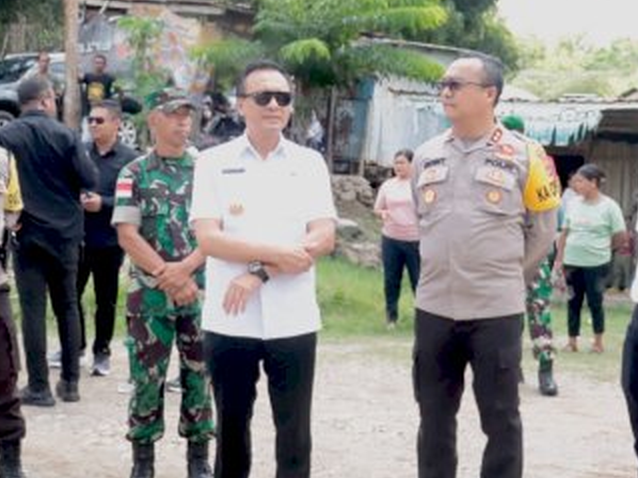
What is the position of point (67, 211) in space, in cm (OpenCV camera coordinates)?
(-156, -17, 752)

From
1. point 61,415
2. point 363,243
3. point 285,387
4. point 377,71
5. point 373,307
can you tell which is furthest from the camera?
point 377,71

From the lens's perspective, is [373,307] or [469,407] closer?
[469,407]

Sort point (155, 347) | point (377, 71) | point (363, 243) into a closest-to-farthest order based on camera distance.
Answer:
point (155, 347) < point (363, 243) < point (377, 71)

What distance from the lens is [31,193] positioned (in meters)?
7.37

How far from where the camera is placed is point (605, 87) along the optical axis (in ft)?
135

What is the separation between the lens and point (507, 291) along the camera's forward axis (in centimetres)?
484

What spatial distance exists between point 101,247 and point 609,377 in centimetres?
442

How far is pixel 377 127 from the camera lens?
2245 centimetres

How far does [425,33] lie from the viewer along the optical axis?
98.8 ft

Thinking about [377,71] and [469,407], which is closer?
[469,407]

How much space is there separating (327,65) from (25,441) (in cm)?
1445

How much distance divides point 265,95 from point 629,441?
3823 mm

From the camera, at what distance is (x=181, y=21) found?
878 inches

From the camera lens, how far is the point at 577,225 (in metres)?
10.7

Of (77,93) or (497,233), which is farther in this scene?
(77,93)

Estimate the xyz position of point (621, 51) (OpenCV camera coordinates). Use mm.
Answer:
(13057, -8140, 50546)

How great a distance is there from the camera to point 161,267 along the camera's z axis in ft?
17.2

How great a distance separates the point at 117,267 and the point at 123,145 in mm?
846

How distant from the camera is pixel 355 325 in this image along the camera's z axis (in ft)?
39.4

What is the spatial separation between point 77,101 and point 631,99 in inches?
362

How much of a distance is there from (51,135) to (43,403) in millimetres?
1662

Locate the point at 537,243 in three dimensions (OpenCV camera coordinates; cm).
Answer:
(93, 2, 496)
